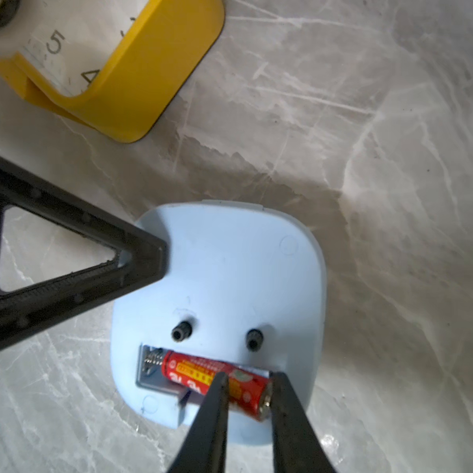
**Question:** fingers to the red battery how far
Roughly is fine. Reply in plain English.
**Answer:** Roughly 26 millimeters.

